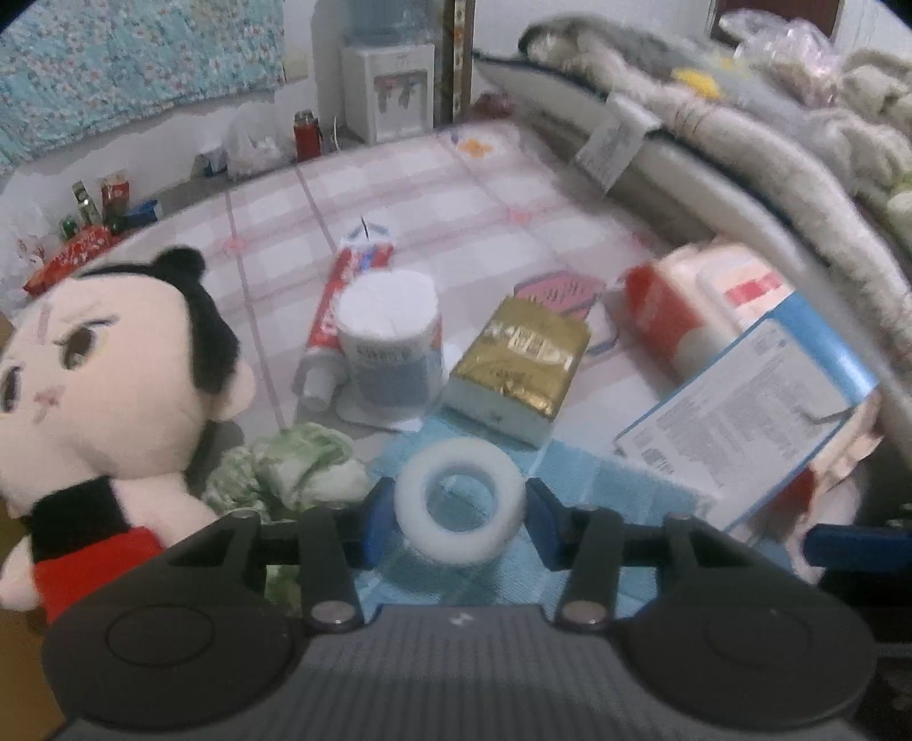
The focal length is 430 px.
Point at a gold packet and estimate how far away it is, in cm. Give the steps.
Position in the image: (518, 365)
Endpoints: (470, 345), (568, 388)
Size in pixels = √((568 - 470)² + (388 - 345)²) = 107 px
True size ≈ 5.2 cm
Distance from the camera = focal length × true size / size in pixels = 430 × 5.2 / 107 = 20.9 cm
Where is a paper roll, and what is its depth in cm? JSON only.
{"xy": [391, 347], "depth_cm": 18.4}
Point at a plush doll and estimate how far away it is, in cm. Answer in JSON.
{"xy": [97, 387], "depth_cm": 11.9}
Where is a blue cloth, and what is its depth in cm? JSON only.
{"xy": [608, 480], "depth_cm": 19.1}
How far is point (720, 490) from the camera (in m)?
0.17
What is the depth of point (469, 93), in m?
1.37
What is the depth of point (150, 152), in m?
1.07
